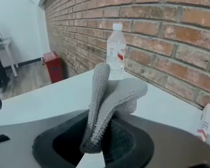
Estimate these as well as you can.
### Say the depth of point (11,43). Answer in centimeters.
Looks like 160.1 cm.

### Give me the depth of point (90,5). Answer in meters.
Close to 0.470 m.

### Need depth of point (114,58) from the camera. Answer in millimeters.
321 mm, roughly.

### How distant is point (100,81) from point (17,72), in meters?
About 2.740 m.

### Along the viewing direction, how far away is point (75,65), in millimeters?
Estimated at 1016 mm.

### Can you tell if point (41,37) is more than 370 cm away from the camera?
no

